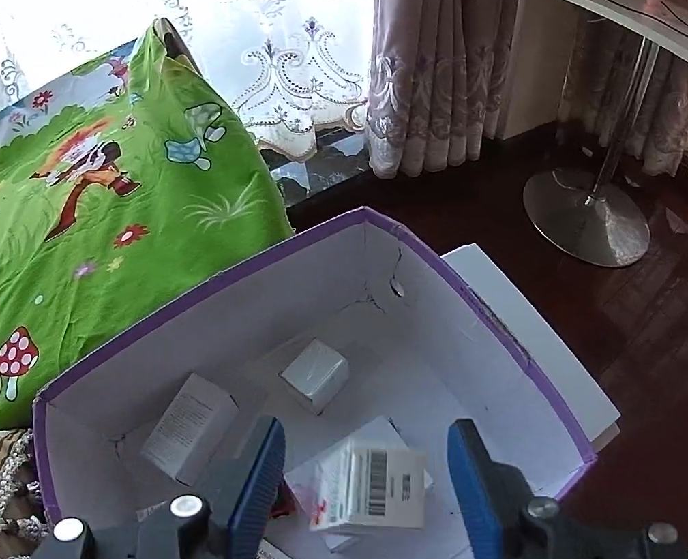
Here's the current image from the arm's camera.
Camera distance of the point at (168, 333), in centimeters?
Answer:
I'd estimate 28.8 centimeters.
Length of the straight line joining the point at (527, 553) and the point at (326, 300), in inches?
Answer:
Roughly 12.4 inches.
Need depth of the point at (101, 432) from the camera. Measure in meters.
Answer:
The depth is 0.302 meters.
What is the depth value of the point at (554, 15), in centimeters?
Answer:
95.3 centimeters, roughly.
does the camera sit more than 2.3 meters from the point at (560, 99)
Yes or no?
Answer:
no
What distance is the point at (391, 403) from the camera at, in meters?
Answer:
I'd estimate 0.336 meters.
